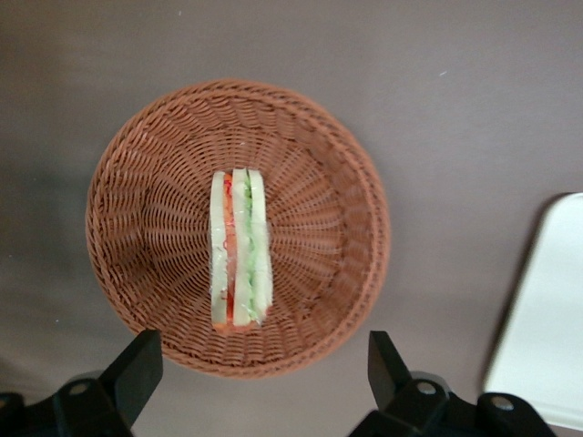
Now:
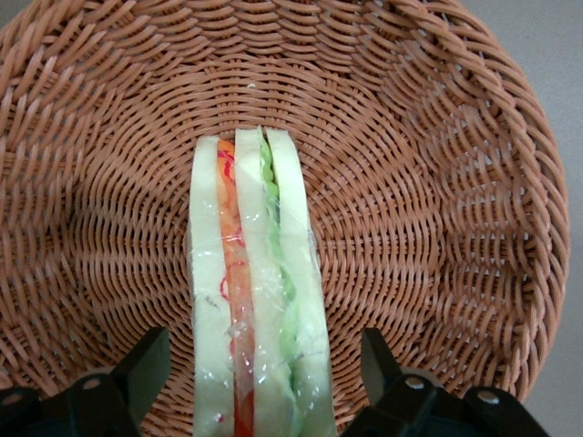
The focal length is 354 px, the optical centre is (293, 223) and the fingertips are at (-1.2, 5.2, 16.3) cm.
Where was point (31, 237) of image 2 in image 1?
[125, 219]
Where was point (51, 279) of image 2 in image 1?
[133, 242]
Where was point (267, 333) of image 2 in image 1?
[242, 262]
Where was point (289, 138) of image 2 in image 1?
[259, 175]
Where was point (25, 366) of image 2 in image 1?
[122, 285]
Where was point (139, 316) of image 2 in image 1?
[178, 264]
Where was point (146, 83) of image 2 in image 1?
[187, 139]
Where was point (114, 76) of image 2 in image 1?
[172, 137]
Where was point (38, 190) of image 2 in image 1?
[130, 194]
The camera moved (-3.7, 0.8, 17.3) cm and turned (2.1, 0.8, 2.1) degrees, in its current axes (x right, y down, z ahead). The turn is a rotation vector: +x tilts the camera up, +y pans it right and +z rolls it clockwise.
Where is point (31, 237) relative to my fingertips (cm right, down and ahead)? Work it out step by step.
In image 1: (125, 219)
Lens distortion: small
Without the rotation = (125, 219) rotated by (-2.1, -0.8, -2.1) degrees = (119, 238)
Shift in x = 119 − 31 = 88 px
Pixels from centre = 119 − 293 = -174 px
Depth = (focal length × move right − pixels from centre × move ahead) ÷ shift = (354 × (-3.7) − (-174) × 17.3) ÷ 88 = (-1309.8 − (-3010.2)) ÷ 88 = 1700.4 ÷ 88 = 19.3 cm
Right of the camera = (x − centre x) × depth ÷ focal length = (31 − 293) × 19.3 ÷ 354 = -14.3 cm
Down from the camera = (y − centre y) × depth ÷ focal length = (237 − 223) × 19.3 ÷ 354 = 0.8 cm
Offset = (right, down, depth) − fingertips = (-14.3, 0.8, 19.3) − (-1.2, 5.2, 16.3) = (-13.1, -4.4, 3.0) cm
Between the fingers? no
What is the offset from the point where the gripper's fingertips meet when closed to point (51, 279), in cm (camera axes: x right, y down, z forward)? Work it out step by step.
In image 1: (133, 242)
Lens distortion: small
Without the rotation = (133, 242) rotated by (-2.1, -0.8, -2.1) degrees = (128, 261)
Shift in x = 128 − 51 = 77 px
Pixels from centre = 128 − 293 = -165 px
Depth = (focal length × move right − pixels from centre × move ahead) ÷ shift = (354 × (-3.7) − (-165) × 17.3) ÷ 77 = (-1309.8 − (-2854.5)) ÷ 77 = 1544.7 ÷ 77 = 20.1 cm
Right of the camera = (x − centre x) × depth ÷ focal length = (51 − 293) × 20.1 ÷ 354 = -13.7 cm
Down from the camera = (y − centre y) × depth ÷ focal length = (279 − 223) × 20.1 ÷ 354 = 3.2 cm
Offset = (right, down, depth) − fingertips = (-13.7, 3.2, 20.1) − (-1.2, 5.2, 16.3) = (-12.5, -2.0, 3.8) cm
Between the fingers? no
